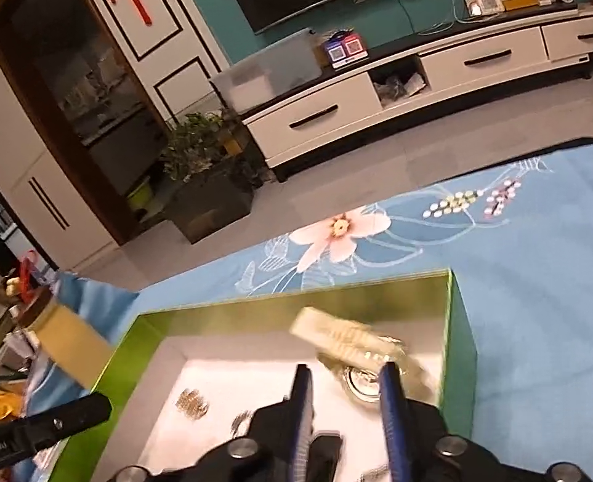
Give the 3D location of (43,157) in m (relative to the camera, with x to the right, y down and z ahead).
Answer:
(-1.830, -0.636, 2.231)

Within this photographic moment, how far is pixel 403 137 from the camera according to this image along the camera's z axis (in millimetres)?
1633

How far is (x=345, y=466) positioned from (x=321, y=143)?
1641mm

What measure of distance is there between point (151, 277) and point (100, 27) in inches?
58.02

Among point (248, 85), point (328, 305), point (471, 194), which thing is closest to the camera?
point (328, 305)

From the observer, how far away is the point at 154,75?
1.871m

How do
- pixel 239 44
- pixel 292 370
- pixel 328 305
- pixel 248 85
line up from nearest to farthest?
1. pixel 328 305
2. pixel 292 370
3. pixel 248 85
4. pixel 239 44

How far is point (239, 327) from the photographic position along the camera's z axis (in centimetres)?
27.1

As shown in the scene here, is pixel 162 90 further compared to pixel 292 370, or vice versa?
pixel 162 90

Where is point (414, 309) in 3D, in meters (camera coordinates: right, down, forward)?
(0.064, 0.037, 0.198)

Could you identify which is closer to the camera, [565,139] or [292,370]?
[292,370]

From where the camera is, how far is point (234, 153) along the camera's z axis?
1878 mm

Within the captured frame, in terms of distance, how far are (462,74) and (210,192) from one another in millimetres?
1257

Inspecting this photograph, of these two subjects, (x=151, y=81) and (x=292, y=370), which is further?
(x=151, y=81)

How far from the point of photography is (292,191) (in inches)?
68.40

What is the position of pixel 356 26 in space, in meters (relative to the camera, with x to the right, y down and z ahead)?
(0.263, -1.084, 1.671)

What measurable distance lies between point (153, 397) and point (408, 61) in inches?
67.42

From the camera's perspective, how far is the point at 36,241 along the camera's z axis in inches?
105.70

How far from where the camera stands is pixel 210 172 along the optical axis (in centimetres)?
183.4

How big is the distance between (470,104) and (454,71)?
0.202 m

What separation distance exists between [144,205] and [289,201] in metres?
1.935

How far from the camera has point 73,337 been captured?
39.2cm

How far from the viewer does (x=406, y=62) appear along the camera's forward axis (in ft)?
5.159
